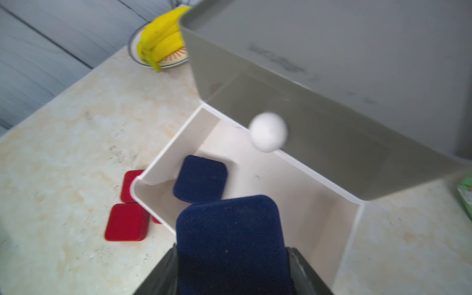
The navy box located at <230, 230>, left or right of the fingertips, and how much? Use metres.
Left: 0.002 m.
